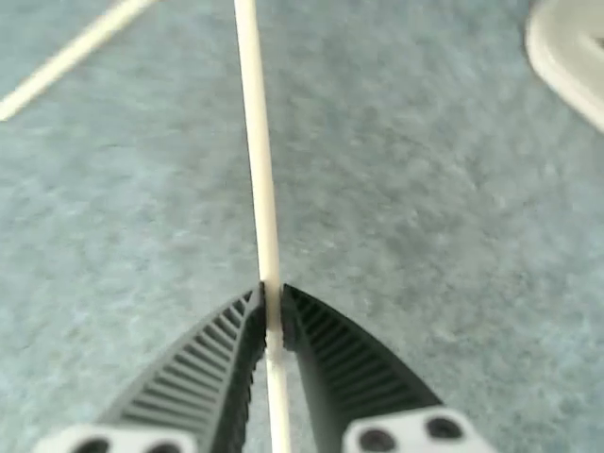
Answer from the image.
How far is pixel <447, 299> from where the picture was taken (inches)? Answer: 6.3in
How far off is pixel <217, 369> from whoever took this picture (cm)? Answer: 8.6cm
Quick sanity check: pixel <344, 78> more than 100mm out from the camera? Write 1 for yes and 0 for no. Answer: 1
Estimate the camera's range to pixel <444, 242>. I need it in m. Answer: 0.158m
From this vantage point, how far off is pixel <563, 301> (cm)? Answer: 15.0cm
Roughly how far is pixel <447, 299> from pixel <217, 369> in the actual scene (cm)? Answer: 10.3cm
